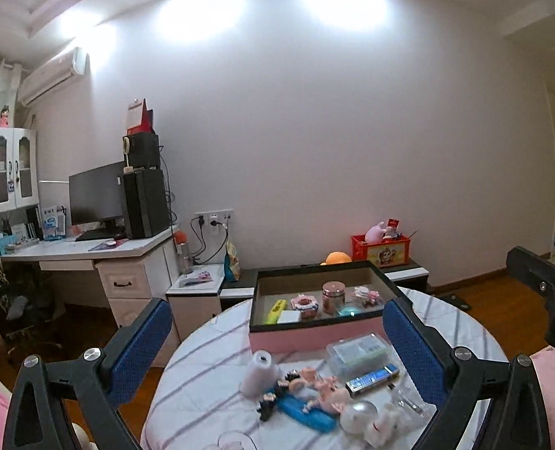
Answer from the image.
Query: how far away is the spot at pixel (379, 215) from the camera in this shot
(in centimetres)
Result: 155.6 centimetres.
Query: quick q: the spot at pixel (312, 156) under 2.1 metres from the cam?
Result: Yep.
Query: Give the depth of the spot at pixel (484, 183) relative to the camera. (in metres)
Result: 1.526 metres.
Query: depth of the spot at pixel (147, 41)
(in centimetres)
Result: 128.9 centimetres.
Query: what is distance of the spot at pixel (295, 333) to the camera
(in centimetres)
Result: 37.0 centimetres.
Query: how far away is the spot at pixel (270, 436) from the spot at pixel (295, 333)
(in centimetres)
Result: 17.5 centimetres.
